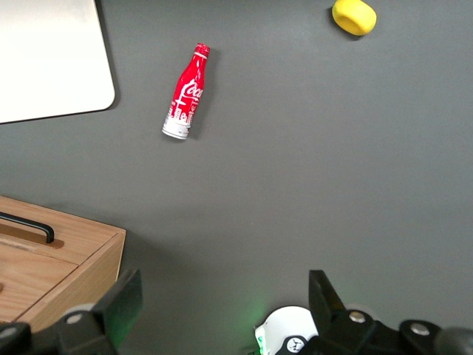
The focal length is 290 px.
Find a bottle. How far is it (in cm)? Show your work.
Location: (185, 92)
Edges: (173, 136), (204, 45)
Apparent size = √((204 − 173)² + (136 − 45)²) = 96 px
Real size ≈ 18.7 cm
Distance from the camera = focal length × real size / apparent size = 290 × 18.7 / 96 = 56.5 cm
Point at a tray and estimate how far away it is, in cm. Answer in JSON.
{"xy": [45, 60], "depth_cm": 58.1}
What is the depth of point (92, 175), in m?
0.637
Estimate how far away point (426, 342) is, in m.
0.083
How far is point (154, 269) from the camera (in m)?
0.686
